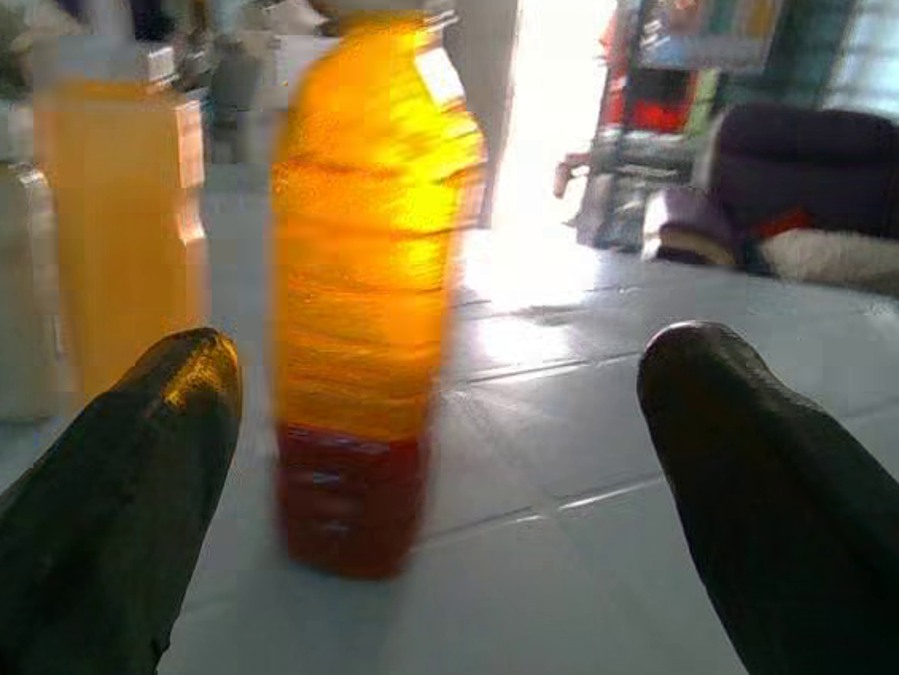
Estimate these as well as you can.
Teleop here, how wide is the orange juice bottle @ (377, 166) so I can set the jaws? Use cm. About 5.1 cm
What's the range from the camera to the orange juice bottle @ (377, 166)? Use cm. About 17.2 cm
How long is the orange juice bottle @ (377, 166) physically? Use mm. About 176 mm
